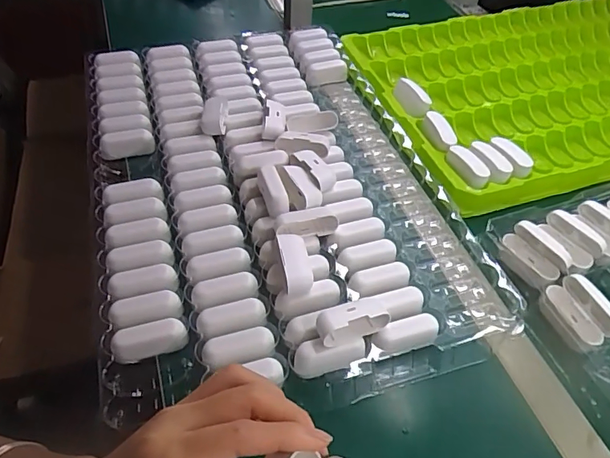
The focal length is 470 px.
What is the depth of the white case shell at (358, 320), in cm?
41.2
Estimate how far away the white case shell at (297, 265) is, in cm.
45.0
